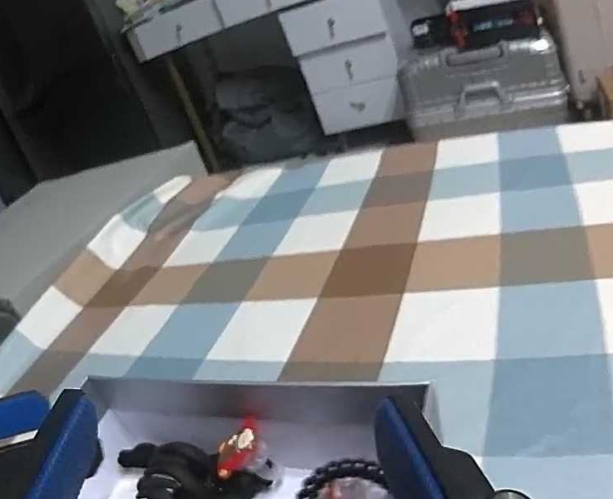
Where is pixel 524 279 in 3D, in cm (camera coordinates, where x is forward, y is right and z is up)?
(30.6, 13.9, -1.8)

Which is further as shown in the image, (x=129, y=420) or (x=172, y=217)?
(x=172, y=217)

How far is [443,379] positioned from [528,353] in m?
0.049

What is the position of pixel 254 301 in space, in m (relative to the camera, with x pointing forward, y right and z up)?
(0.389, -0.040, -0.039)

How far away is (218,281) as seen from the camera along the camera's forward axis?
1.420 ft

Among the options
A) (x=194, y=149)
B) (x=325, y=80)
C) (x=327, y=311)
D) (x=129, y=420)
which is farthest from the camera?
(x=325, y=80)

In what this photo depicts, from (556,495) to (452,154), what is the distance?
0.374 meters

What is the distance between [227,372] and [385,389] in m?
0.161

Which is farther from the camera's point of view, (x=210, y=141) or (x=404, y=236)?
(x=210, y=141)

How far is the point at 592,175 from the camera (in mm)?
380

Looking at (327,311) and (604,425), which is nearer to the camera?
(604,425)

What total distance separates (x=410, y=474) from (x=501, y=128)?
4.580ft

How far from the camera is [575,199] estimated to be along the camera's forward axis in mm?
359

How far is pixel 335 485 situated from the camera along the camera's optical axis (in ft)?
0.666

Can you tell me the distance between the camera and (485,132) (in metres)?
1.343

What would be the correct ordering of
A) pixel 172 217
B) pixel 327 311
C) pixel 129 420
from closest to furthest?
pixel 129 420 < pixel 327 311 < pixel 172 217

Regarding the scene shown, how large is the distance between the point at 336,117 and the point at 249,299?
1473 mm

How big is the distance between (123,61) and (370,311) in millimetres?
1876

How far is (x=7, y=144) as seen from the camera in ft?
7.721

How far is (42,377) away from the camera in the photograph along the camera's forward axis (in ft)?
1.267

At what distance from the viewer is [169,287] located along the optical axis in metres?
0.452

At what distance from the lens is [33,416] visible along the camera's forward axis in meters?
0.197

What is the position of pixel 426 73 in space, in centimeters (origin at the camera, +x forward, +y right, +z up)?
(134.2, 34.1, 48.3)
